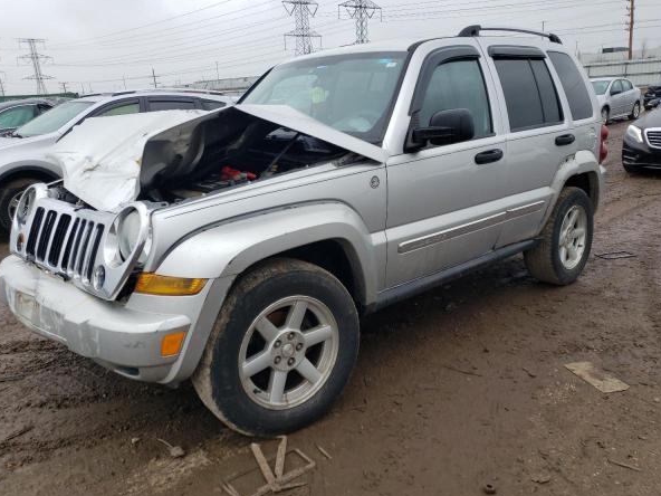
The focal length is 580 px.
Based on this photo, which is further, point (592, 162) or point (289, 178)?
point (592, 162)

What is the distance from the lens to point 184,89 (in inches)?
345

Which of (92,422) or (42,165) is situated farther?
(42,165)

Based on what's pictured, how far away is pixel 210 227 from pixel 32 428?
1.61 m

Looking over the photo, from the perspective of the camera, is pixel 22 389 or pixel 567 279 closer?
pixel 22 389

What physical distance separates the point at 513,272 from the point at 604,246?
1474 mm

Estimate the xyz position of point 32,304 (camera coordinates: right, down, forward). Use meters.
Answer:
(-1.49, 0.28, 2.88)

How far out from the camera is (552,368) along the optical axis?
3659 mm

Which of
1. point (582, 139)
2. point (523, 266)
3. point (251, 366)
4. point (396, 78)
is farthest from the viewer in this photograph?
point (523, 266)

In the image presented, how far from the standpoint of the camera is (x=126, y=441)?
2.99m

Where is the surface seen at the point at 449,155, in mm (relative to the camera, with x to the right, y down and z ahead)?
(735, -569, 3569)

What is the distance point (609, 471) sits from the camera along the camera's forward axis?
2.67 m

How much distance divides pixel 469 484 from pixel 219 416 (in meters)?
1.19

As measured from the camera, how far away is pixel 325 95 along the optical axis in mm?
3818

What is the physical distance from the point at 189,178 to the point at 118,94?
5.33 m

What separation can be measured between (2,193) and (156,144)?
505 centimetres

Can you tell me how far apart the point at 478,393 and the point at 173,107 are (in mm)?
6319

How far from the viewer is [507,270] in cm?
555

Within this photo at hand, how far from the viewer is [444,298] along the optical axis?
15.9 feet

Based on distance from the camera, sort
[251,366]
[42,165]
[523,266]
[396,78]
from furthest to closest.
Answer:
[42,165], [523,266], [396,78], [251,366]

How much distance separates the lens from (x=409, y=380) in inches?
140

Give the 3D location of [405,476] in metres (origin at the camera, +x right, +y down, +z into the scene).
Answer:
(0.35, 1.06, 2.68)

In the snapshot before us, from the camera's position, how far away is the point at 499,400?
3293mm
